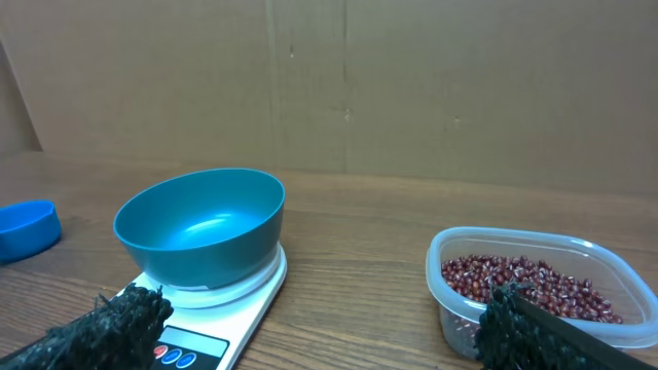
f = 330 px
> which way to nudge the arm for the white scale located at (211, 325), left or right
left
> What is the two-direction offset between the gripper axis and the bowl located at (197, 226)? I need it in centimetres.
15.8 cm to the left, 14.5 cm down
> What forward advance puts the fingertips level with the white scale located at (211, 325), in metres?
0.146 m
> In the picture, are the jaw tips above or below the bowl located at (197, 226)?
below
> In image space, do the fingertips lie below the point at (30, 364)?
no
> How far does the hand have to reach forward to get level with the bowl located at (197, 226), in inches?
10.8 in
